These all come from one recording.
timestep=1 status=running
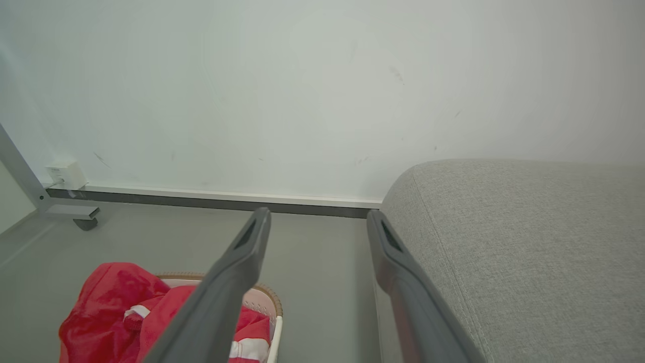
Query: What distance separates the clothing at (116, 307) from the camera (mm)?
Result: 397 millimeters
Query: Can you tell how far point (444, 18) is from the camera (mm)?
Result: 491 millimeters
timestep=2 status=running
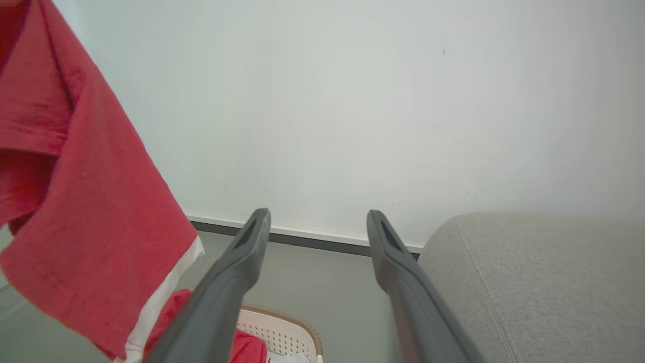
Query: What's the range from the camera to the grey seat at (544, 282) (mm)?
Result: 275 millimeters
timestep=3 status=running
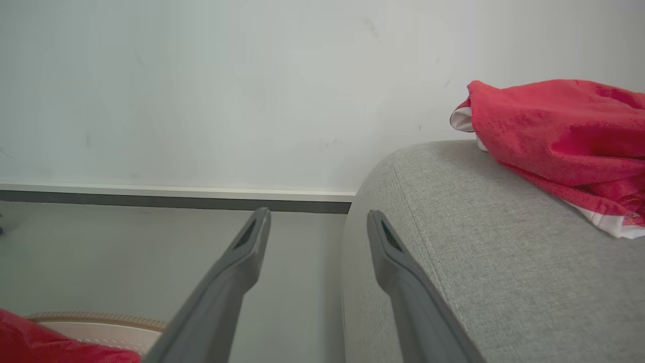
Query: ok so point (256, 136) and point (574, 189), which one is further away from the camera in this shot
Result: point (256, 136)
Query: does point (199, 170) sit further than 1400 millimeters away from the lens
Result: no
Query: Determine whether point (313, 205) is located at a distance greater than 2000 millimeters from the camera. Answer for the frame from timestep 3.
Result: no
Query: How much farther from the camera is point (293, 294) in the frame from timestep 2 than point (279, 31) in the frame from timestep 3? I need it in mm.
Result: 275 millimeters
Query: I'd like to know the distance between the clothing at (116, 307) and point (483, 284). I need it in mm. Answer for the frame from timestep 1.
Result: 532 millimeters
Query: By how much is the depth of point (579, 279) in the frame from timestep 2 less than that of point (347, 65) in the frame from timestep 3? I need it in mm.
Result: 190 millimeters
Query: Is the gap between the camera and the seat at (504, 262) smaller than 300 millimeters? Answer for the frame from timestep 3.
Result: yes
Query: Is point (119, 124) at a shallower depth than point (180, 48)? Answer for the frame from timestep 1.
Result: no
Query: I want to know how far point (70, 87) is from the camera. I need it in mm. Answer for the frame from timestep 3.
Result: 478 millimeters
